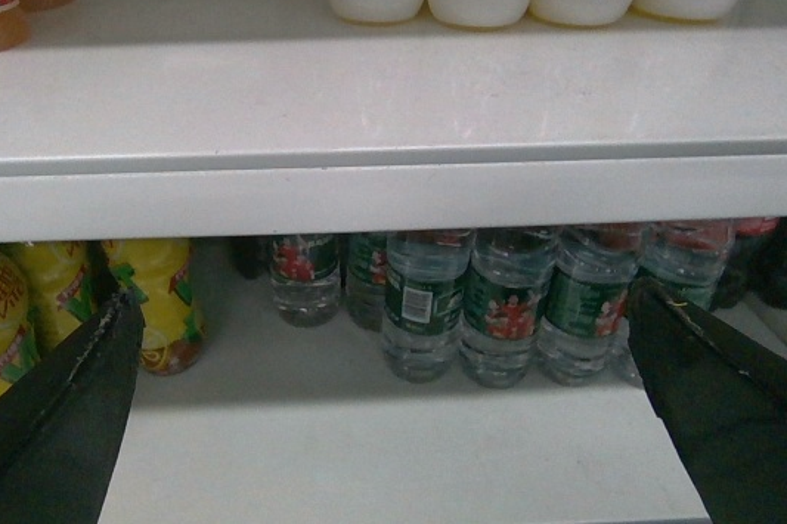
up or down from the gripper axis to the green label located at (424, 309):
Down.
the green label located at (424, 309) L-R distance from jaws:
0.068 m to the right.
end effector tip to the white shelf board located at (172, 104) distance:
0.215 m.
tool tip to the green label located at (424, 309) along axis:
0.267 m.
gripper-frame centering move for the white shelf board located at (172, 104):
0.083 m to the left / 0.043 m down.
